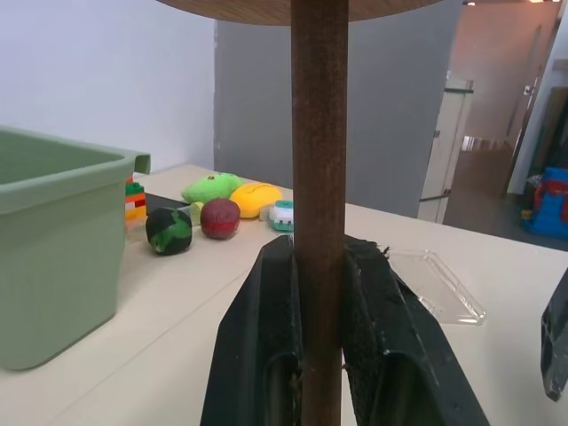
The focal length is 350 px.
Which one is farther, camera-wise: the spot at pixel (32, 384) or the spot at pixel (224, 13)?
the spot at pixel (32, 384)

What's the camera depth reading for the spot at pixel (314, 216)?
about 78 millimeters

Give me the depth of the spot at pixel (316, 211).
about 78 millimeters

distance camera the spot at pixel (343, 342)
about 82 millimeters

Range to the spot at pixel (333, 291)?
about 81 millimeters

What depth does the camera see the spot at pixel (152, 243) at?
about 440 millimeters

